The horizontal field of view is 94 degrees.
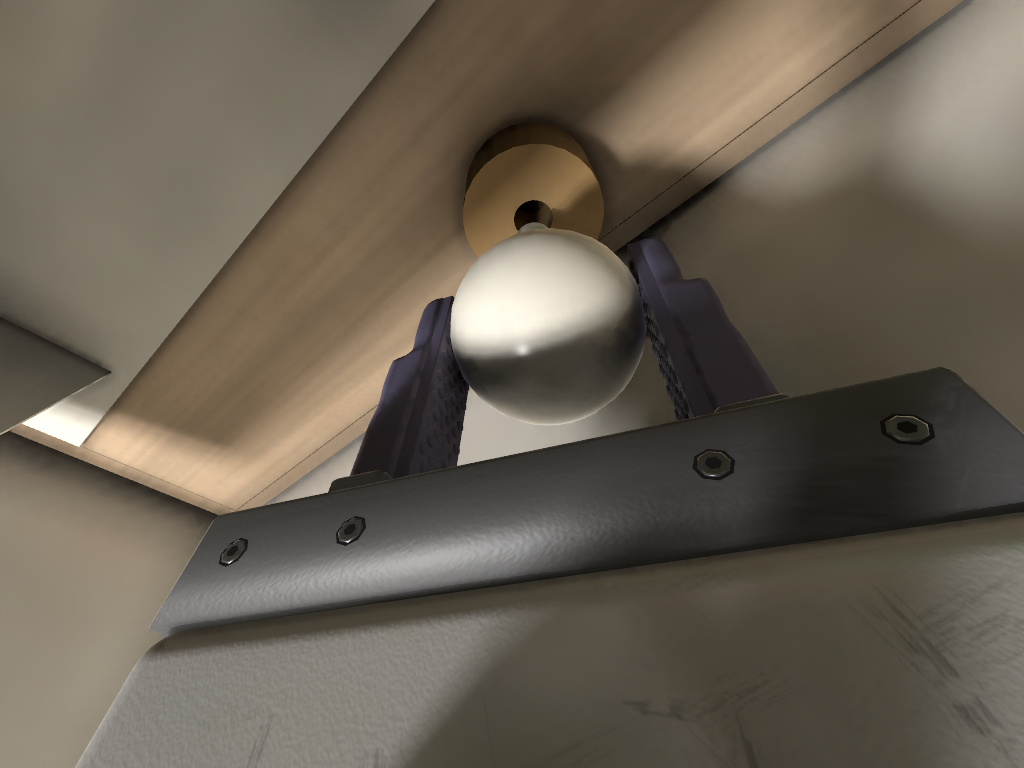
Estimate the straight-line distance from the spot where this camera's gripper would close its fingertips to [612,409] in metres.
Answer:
0.051

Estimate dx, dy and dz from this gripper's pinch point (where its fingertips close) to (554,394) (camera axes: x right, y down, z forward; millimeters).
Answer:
(0, 30, -35)

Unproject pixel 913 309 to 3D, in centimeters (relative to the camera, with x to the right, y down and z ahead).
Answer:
(10.3, -1.9, 12.2)

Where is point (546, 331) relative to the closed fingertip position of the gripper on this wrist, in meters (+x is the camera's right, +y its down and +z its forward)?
(-0.003, 0.015, -0.041)

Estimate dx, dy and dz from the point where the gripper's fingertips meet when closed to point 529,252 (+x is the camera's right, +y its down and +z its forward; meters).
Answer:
(-0.006, -0.004, -0.036)

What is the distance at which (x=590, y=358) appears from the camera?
0.365 ft

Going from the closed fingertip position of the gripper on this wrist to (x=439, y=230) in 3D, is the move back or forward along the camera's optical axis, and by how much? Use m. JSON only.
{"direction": "forward", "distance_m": 0.070}

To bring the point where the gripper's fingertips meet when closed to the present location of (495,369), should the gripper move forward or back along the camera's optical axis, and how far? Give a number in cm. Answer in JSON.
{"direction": "back", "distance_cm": 3.4}

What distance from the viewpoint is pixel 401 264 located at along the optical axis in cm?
23.1

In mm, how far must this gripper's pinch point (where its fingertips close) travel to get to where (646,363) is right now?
51

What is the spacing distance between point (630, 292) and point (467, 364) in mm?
45

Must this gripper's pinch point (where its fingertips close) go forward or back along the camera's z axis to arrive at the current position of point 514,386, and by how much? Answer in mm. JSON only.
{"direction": "back", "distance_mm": 34}

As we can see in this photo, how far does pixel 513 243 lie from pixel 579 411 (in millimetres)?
46

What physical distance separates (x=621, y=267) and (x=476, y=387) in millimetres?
48

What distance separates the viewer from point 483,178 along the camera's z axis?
177 mm

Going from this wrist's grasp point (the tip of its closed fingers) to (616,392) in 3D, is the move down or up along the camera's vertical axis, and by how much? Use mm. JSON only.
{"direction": "down", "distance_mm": 30}

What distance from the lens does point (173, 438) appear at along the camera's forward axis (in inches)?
12.28

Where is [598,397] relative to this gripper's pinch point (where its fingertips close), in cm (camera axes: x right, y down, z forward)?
(1.1, 3.1, -3.0)

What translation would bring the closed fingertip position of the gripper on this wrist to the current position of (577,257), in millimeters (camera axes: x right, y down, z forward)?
(5, -3, -37)

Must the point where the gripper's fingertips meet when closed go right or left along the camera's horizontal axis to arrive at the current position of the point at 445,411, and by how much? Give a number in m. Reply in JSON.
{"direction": "left", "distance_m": 0.027}
